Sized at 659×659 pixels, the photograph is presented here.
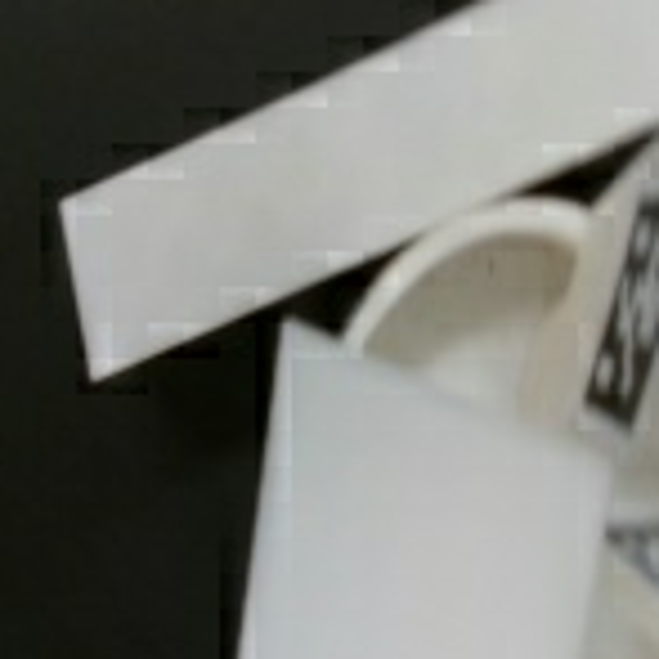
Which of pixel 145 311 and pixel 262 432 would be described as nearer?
pixel 145 311

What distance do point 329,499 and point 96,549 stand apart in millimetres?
113

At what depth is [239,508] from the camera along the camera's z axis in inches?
6.62

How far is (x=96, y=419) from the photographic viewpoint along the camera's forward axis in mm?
168

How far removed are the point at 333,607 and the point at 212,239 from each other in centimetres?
7.1

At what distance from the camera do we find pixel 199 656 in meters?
0.17

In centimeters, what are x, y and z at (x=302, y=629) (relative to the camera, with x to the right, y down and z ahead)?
(-0.3, 1.8, 7.4)

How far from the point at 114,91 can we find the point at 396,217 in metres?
0.07

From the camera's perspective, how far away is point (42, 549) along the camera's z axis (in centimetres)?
16.9

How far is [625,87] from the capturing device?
0.440 feet

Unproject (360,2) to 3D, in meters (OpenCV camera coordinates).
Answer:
(0.007, -0.042, 0.164)

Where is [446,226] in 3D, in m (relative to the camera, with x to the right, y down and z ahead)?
(0.022, -0.011, 0.137)

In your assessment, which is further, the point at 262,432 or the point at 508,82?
the point at 262,432

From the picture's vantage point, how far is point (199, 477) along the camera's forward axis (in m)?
0.17

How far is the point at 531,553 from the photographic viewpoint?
7.2 cm

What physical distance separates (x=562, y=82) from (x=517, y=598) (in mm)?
78

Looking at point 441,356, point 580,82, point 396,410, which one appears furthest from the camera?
point 441,356

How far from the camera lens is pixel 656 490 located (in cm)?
8.8

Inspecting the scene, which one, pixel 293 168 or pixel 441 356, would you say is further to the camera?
pixel 441 356

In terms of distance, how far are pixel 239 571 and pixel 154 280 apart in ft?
0.17

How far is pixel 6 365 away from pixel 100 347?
0.04 m

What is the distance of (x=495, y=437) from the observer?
72 millimetres

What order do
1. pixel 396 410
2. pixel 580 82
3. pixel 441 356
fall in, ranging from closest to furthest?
pixel 396 410 → pixel 580 82 → pixel 441 356
